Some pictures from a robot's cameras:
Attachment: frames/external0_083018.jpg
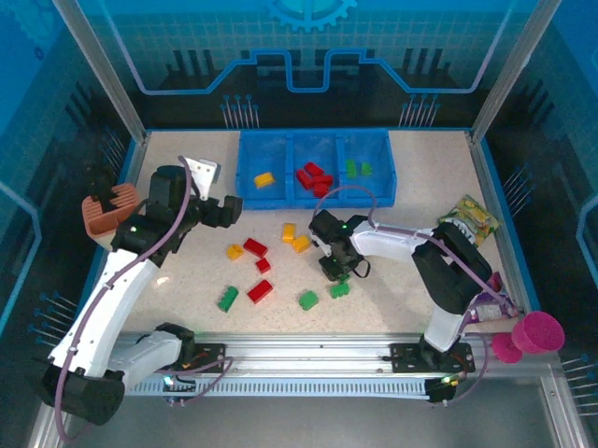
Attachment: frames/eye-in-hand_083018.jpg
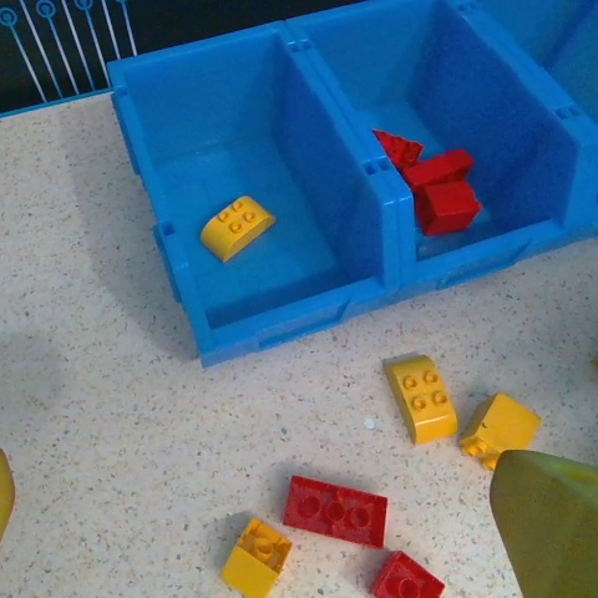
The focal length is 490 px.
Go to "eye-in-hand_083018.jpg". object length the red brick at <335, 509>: 65 millimetres
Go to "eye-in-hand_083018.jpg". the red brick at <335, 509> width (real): 31 millimetres
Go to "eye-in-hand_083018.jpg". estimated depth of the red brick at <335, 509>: 317 millimetres
